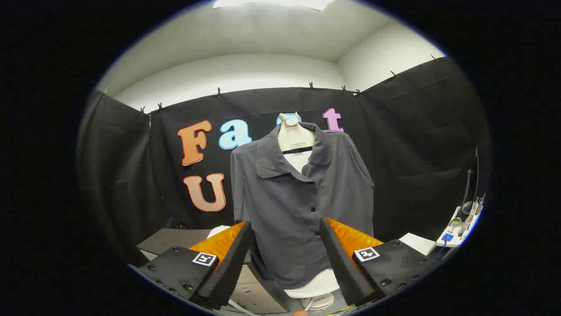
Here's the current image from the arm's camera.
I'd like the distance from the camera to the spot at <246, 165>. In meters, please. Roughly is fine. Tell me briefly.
0.41 m from the camera.

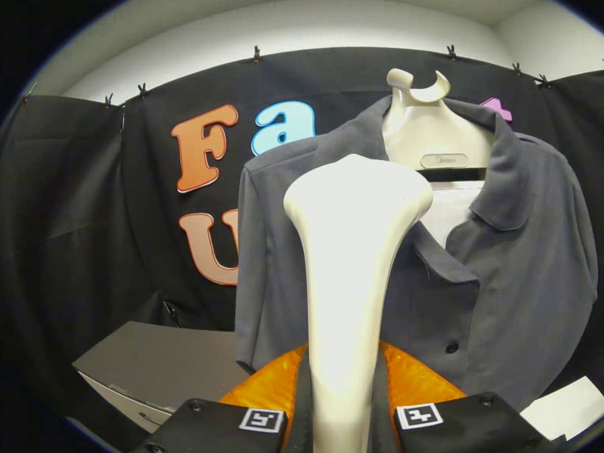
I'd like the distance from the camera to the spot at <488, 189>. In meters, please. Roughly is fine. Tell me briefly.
0.18 m from the camera.

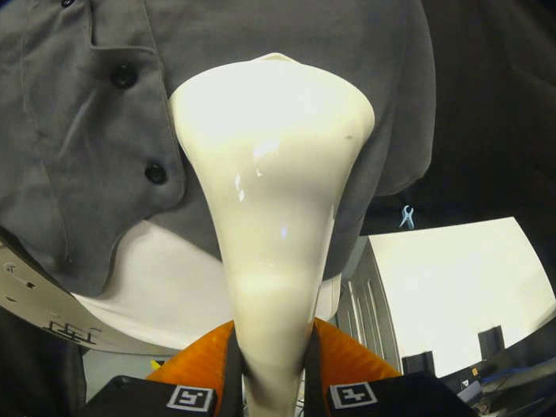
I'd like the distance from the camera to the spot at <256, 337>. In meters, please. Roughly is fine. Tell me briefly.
0.10 m from the camera.

